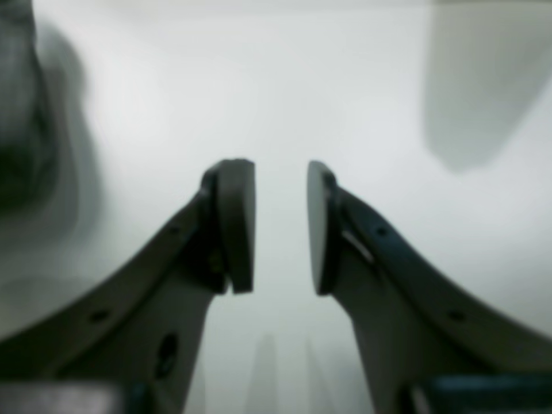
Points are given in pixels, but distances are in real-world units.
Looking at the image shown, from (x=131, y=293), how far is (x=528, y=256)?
24.4 cm

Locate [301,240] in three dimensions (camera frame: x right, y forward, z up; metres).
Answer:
(0.016, 0.192, -0.020)

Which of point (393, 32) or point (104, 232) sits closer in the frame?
point (104, 232)

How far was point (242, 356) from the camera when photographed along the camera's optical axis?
0.173 metres

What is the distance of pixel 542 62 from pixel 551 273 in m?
0.172

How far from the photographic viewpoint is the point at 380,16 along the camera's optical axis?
0.243 meters

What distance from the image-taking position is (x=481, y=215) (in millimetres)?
210

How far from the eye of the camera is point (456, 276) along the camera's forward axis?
0.197m

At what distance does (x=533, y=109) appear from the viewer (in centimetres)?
23.7

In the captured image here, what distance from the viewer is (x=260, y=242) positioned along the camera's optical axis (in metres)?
0.189

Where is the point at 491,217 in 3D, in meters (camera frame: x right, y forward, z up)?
(0.146, 0.210, -0.007)

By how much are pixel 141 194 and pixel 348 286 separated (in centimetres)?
14.6

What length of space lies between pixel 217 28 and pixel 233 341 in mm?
208

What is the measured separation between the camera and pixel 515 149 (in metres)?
0.226

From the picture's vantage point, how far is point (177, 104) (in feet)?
0.675

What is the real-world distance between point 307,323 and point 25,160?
0.604ft

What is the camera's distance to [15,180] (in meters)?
0.177

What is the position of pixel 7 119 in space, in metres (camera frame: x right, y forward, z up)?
(-0.151, 0.177, 0.049)

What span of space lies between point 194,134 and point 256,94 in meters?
0.051

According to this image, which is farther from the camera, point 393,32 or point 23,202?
point 393,32
